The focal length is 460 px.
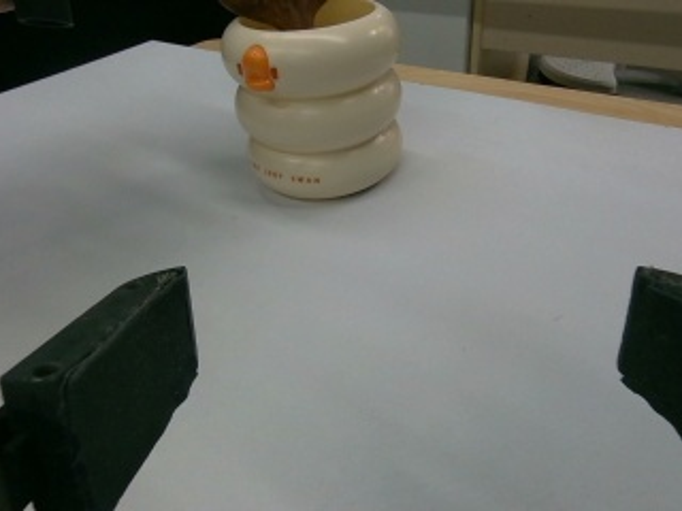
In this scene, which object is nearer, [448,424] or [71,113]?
[448,424]

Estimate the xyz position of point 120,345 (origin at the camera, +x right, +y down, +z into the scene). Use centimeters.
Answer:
(-3.1, 1.3, 6.7)

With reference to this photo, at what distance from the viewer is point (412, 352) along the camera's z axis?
196mm

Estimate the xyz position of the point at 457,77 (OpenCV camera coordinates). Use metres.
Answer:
(0.120, -0.184, 0.471)

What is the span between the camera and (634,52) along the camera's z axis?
46.06 inches

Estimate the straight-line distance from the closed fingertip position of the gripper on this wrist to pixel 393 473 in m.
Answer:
0.083

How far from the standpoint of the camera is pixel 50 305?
0.799ft

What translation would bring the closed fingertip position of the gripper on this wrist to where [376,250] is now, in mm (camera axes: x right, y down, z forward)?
(4, -9, 140)

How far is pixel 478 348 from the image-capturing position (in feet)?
0.638

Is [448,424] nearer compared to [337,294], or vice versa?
[448,424]

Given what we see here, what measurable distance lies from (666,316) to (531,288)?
0.477 feet

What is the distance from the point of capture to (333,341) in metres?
0.206

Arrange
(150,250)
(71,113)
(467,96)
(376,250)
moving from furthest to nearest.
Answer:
(71,113)
(467,96)
(150,250)
(376,250)

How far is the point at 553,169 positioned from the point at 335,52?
16.1cm

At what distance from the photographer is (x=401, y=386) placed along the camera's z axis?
18.4cm

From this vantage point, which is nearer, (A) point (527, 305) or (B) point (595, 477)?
(B) point (595, 477)

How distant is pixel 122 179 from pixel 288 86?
16.6cm

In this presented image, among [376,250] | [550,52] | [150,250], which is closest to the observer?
[376,250]

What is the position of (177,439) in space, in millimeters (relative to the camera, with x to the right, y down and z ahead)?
(-61, 70, 178)

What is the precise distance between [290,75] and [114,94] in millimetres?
326

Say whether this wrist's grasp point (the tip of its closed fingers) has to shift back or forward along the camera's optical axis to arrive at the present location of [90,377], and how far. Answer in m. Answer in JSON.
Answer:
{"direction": "back", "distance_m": 0.051}

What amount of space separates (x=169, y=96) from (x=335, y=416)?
0.394 metres

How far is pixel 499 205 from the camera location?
270 mm

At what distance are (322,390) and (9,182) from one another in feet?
1.014

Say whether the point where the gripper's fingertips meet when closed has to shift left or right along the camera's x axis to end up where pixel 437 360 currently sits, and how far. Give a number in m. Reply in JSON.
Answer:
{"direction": "right", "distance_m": 0.026}

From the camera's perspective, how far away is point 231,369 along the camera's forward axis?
0.658 ft

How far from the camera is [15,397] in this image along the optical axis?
5.7 centimetres
